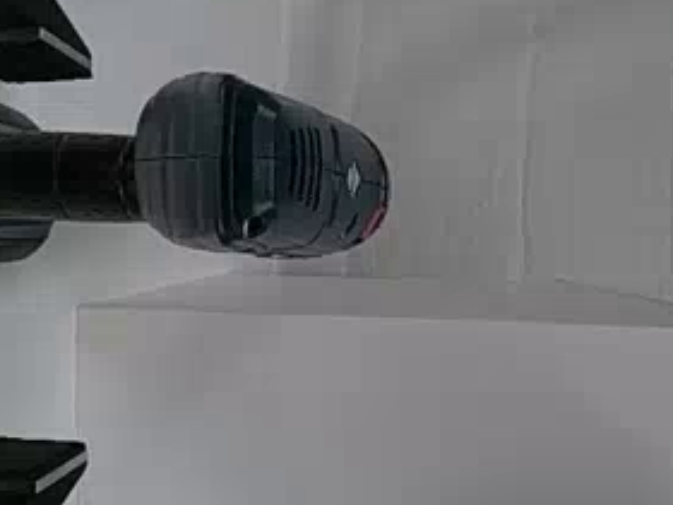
Q: How much distance separates the camera from the spot at pixel (352, 203), in cm? Return JSON.
A: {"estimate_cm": 15.6}
Q: Quick one: depth of the spot at pixel (551, 181), in cm? Return JSON.
A: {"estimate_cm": 84.3}
Q: What depth would a depth sensor at the camera report for the spot at pixel (251, 102), in cm? Return JSON.
A: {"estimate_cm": 11.7}
Q: What's the distance to the spot at pixel (176, 501) from the camera position, in cm? Return JSON.
A: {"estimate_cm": 29.4}
Q: How far off is the spot at pixel (251, 102) from the spot at pixel (159, 135), in cm? Return JSON.
A: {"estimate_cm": 2.2}
Q: Pick the nearer of the spot at pixel (525, 162) and the spot at pixel (159, 135). Return JSON.
A: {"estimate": "spot at pixel (159, 135)"}
